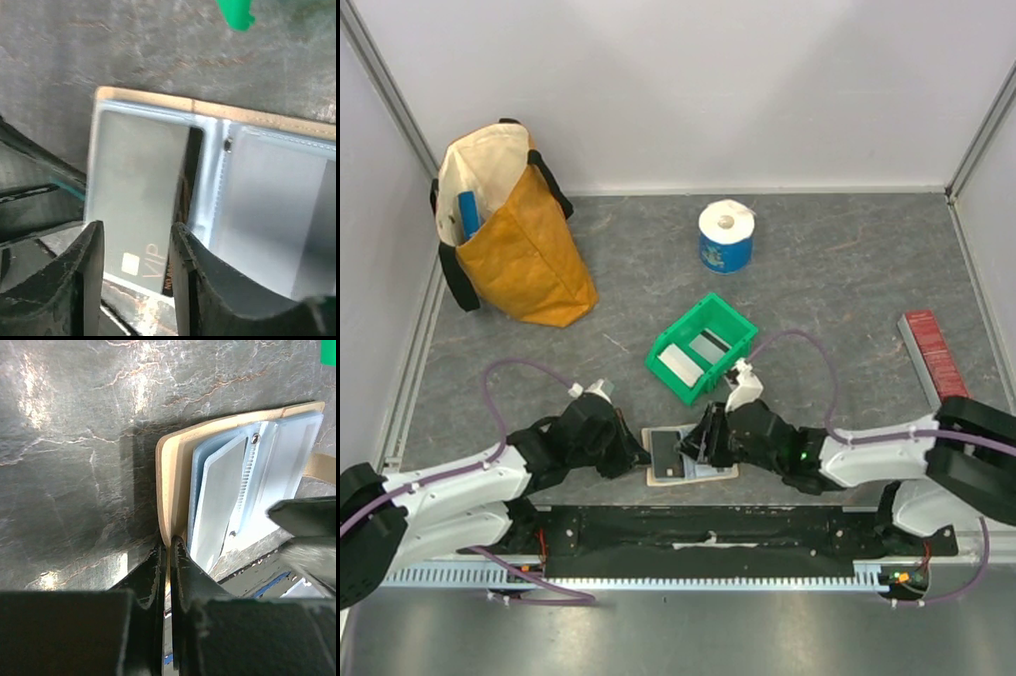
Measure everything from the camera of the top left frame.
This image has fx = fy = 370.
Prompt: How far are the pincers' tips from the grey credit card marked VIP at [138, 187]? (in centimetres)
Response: 3.8

